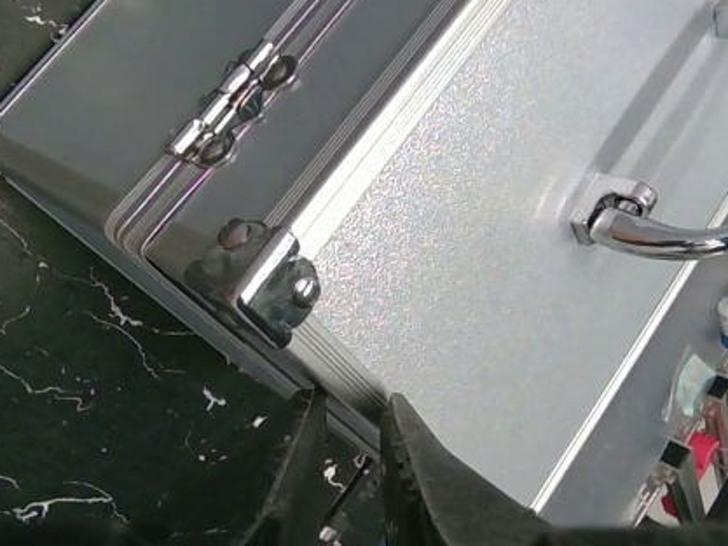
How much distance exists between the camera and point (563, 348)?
191mm

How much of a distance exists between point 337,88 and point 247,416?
23.8cm

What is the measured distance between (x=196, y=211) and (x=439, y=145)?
0.161 feet

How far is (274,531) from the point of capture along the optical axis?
7.2 cm

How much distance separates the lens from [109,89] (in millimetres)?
185

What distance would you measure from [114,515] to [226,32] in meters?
0.23

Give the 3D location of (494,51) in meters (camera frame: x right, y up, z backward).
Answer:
(0.026, 0.044, -0.140)

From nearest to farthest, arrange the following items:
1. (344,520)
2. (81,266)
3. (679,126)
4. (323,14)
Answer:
(323,14) < (679,126) < (81,266) < (344,520)

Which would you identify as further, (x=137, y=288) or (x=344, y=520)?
(x=344, y=520)

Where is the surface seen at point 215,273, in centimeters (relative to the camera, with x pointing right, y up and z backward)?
(-2.6, 0.0, -11.8)

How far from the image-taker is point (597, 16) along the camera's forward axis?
0.16 metres

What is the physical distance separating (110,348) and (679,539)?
0.27 meters

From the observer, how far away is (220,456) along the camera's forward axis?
1.101ft

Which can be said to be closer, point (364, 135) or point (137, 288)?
point (364, 135)

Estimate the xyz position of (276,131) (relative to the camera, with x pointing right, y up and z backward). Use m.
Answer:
(-0.017, 0.027, -0.135)

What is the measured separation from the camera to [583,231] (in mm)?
179

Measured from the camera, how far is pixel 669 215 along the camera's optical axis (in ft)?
0.69

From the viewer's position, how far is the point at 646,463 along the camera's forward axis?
80.4 centimetres

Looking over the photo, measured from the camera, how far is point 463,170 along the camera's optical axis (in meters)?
0.14

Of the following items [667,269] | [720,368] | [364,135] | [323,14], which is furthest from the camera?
[720,368]

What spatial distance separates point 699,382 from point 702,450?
158 millimetres

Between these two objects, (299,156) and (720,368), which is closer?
(299,156)

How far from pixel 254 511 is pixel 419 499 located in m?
0.02
